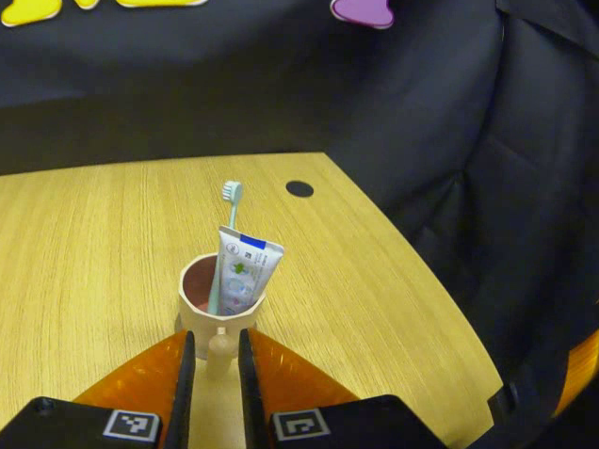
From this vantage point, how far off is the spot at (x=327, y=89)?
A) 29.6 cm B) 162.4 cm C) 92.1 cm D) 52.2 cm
D)

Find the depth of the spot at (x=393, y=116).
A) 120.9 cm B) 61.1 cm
B)

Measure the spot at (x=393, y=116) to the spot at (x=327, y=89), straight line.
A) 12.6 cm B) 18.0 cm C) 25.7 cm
B)

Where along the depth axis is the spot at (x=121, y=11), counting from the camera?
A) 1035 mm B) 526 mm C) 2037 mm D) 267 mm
D)

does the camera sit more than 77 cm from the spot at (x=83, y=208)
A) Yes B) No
B)

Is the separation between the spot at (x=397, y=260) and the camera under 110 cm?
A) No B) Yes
B)

